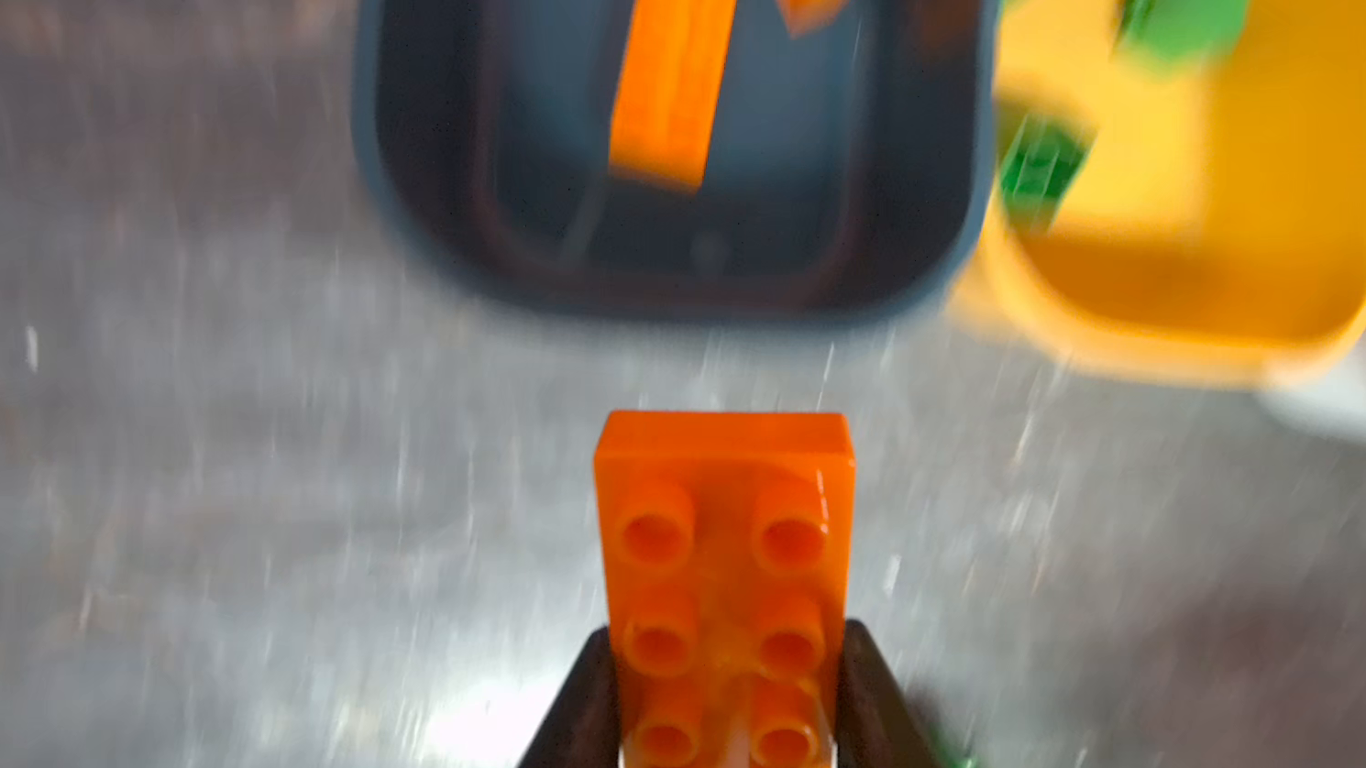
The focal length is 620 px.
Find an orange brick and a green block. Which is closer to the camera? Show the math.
Orange brick: at (722, 492), depth ≈ 7.7 cm
Green block: at (1186, 0), depth ≈ 24.9 cm
Comparison: 7.7 < 24.9
Closer: orange brick
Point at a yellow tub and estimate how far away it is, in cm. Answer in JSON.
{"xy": [1205, 268], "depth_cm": 26.4}
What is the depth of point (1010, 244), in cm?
25.3
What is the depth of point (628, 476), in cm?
7.7
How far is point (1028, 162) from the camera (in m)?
0.229
